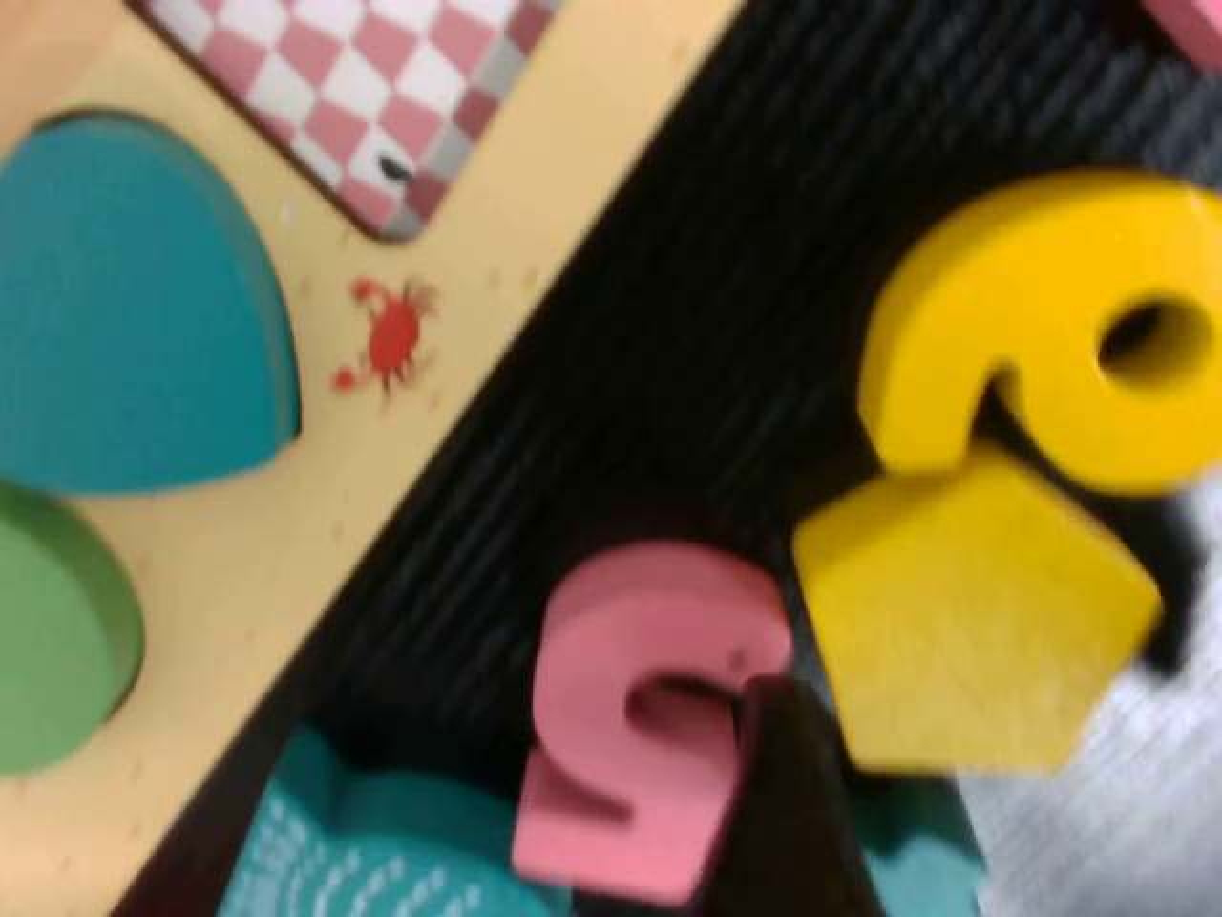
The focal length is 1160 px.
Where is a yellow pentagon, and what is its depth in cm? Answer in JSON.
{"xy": [974, 621], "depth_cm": 11.6}
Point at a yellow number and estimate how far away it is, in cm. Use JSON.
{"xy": [1041, 342], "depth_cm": 10.5}
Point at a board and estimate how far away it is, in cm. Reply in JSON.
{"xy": [440, 438], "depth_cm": 11.6}
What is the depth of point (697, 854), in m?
0.12
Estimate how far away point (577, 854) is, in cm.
12.6
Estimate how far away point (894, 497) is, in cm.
11.6
